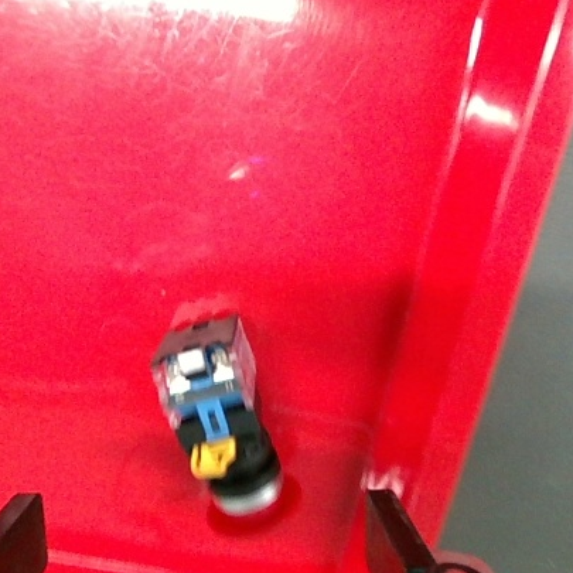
From the camera's view, to reach the red tray at (68,228), which way must the switch at (210,398) travel horizontally?
Left.
The switch at (210,398) remains still. In the picture, must the red tray at (68,228) travel down or up to get to it?
Down.
